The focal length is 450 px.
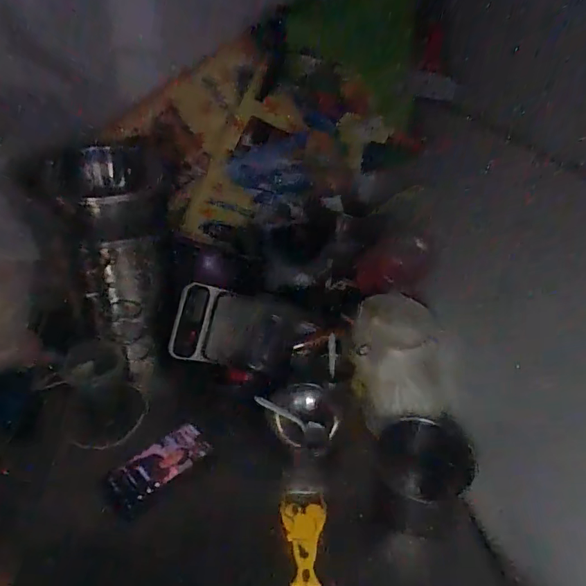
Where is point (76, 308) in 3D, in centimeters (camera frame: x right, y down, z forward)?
(-35.6, 2.6, 74.5)

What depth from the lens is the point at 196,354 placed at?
2.510ft

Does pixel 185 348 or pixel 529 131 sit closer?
pixel 529 131

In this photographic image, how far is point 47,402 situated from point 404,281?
0.633 meters

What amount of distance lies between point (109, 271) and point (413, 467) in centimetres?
54.3

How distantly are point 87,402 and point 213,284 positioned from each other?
0.990 ft

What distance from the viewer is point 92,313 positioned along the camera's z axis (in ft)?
2.443

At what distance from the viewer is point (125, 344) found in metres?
0.767

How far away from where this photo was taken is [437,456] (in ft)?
2.161

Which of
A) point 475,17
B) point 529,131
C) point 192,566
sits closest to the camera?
point 475,17

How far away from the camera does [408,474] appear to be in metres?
0.660

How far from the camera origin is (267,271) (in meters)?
0.761

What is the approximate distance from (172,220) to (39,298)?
26.0 centimetres

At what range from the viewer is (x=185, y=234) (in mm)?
718

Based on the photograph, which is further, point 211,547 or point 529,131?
point 211,547

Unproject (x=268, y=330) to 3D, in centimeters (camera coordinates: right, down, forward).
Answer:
(-4.2, 6.3, 77.7)

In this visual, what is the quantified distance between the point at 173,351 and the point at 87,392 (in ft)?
0.557

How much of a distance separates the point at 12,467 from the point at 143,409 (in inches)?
8.06

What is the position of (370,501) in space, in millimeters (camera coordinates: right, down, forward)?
(112, 301, 654)

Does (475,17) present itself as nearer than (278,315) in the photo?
Yes

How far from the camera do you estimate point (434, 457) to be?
0.659 m

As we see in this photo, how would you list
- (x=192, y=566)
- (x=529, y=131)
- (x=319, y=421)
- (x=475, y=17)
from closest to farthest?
(x=475, y=17), (x=529, y=131), (x=192, y=566), (x=319, y=421)

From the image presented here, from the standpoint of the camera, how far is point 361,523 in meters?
0.640
